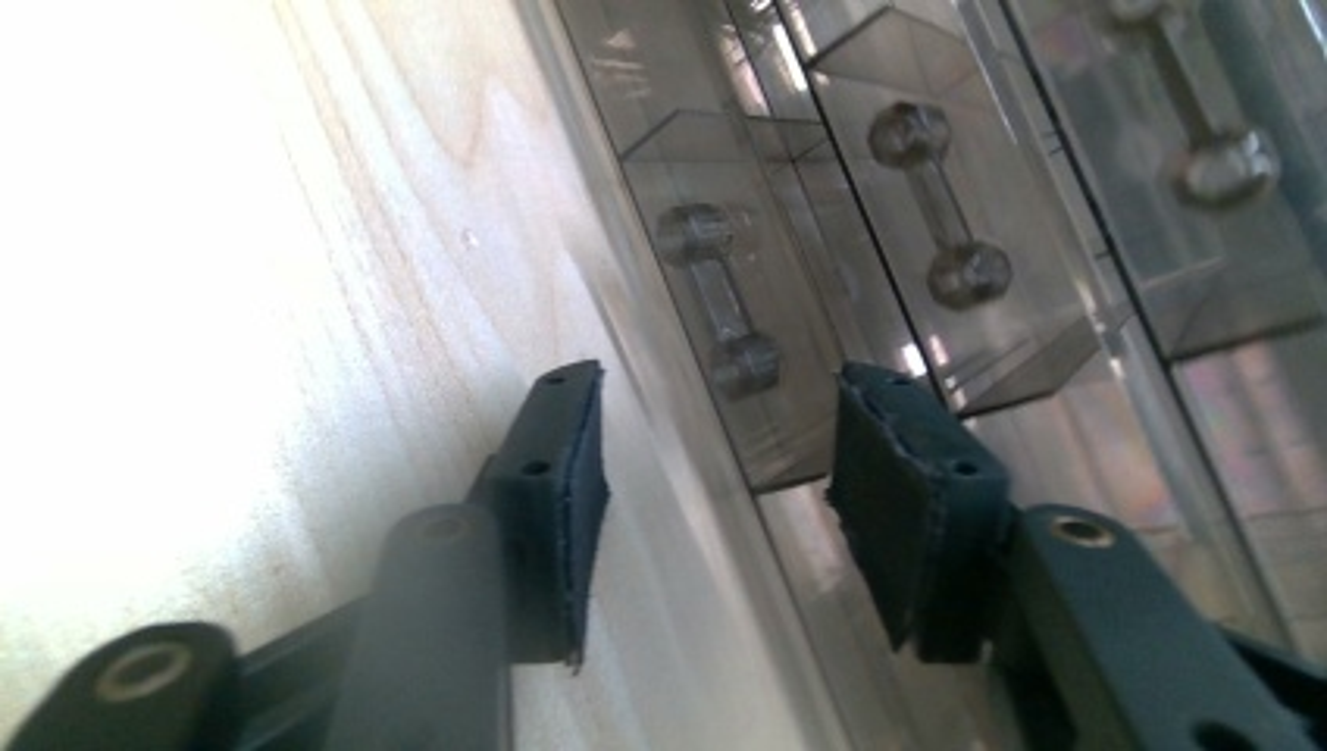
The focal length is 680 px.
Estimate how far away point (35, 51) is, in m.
0.08
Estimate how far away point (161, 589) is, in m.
0.07
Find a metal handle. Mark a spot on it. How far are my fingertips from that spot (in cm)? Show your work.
Where the fingertips would meet: at (715, 427), depth ~ 11.2 cm
Metal handle: at (968, 273), depth ~ 11.2 cm
Ahead = object depth - fingertip depth = 11.2 - 11.2 = 0.0 cm
Right of the fingertips ~ 4.2 cm
Down from the fingertips ~ -2.5 cm
Total distance = sqrt(ahead**2 + right**2 + down**2) = sqrt(0.0**2 + 4.2**2 + (-2.5)**2) = 4.9 cm
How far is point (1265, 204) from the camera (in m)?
0.09
